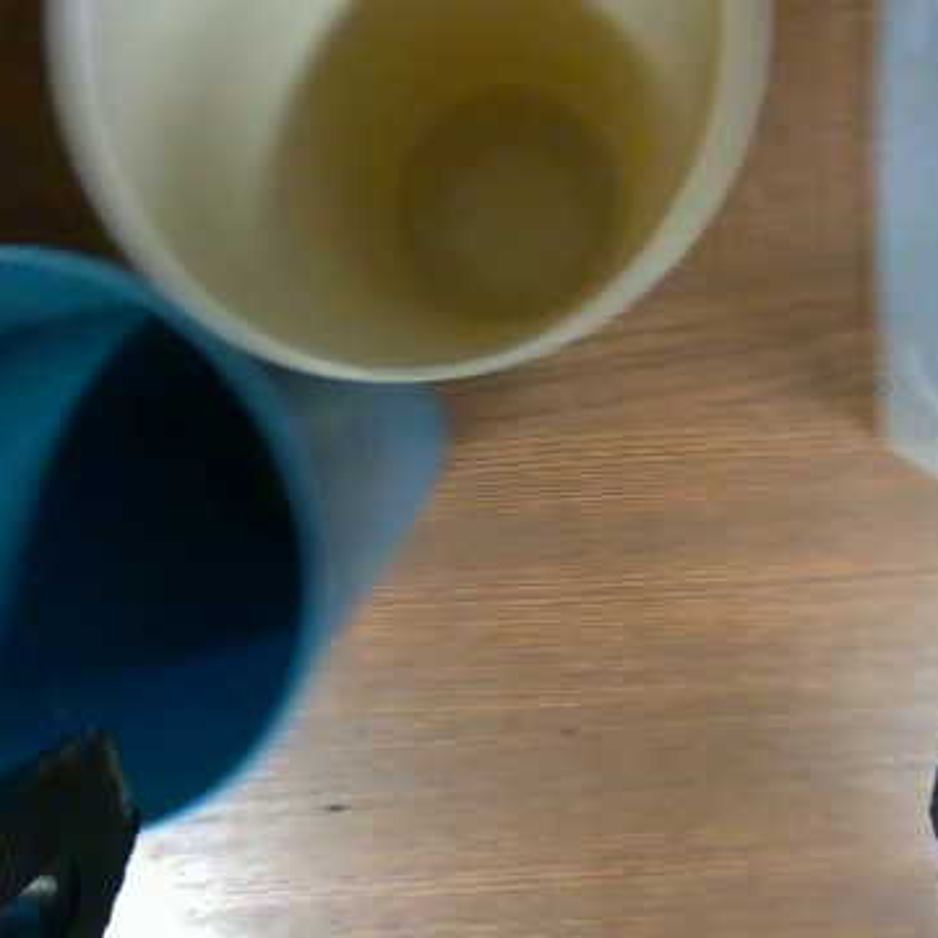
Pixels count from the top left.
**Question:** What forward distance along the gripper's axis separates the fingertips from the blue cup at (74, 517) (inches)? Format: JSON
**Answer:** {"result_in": 4.1}

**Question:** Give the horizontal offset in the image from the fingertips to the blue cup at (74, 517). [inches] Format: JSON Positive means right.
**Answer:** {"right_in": -4.4}

